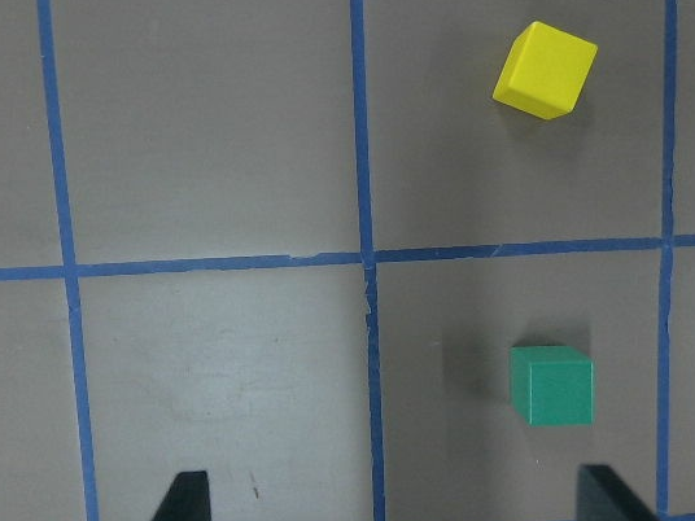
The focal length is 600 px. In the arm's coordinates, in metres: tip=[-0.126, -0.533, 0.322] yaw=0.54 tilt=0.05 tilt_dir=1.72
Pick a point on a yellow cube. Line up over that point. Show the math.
Yellow cube: pixel (547, 68)
Where the gripper would land: (352, 309)
Error right in the image ≈ 0.140 m
Error up in the image ≈ 0.176 m
Image right, in the arm's axes = (cos(yaw), sin(yaw)) = (cos(0.54), sin(0.54)) = (0.858, 0.514)
Image up, in the arm's axes = (-sin(yaw), cos(yaw)) = (-0.514, 0.858)
Move = error right × image right + error up × image up = 0.140 × (0.858, 0.514) + 0.176 × (-0.514, 0.858) = (0.030, 0.223) m
New position = tip + move = (-0.126, -0.533) + (0.030, 0.223) = (-0.096, -0.310) m
Length of the move = √(0.030² + 0.223²) = 0.225 m
Already lined up (within 0.02 m)? 0.225 ≥ 0.02, so no
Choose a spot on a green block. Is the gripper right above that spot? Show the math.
Green block: pixel (553, 379)
Where the gripper would land: (352, 309)
Error right in the image ≈ 0.147 m
Error up in the image ≈ -0.048 m
Image right, in the arm's axes = (cos(yaw), sin(yaw)) = (cos(0.54), sin(0.54)) = (0.858, 0.514)
Image up, in the arm's axes = (-sin(yaw), cos(yaw)) = (-0.514, 0.858)
Move = error right × image right + error up × image up = 0.147 × (0.858, 0.514) + (-0.048) × (-0.514, 0.858) = (0.151, 0.034) m
New position = tip + move = (-0.126, -0.533) + (0.151, 0.034) = (0.025, -0.499) m
Length of the move = √(0.151² + 0.034²) = 0.155 m
Lined up (within 0.02 m)? 0.155 ≥ 0.02, so no
